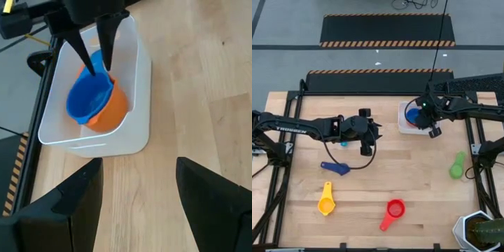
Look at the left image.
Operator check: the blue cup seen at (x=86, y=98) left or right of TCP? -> Left for the blue cup seen at (x=86, y=98).
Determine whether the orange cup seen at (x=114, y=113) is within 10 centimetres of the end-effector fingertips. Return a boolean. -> False
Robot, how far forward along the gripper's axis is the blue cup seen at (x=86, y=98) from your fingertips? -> 9.9 inches forward.
